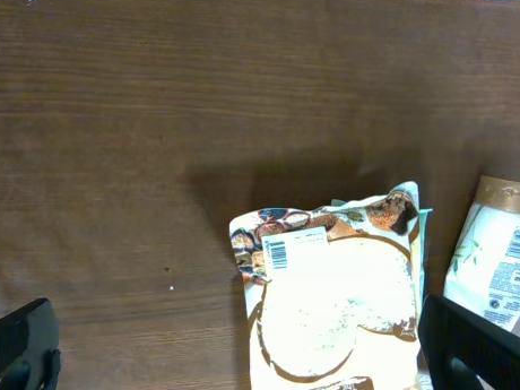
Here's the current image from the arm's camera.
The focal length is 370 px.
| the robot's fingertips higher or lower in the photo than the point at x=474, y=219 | Lower |
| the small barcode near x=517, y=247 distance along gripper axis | 187 millimeters |
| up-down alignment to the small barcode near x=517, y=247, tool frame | 109 millimeters down |
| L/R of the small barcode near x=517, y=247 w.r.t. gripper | Right |
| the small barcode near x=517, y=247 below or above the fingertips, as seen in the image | Above |
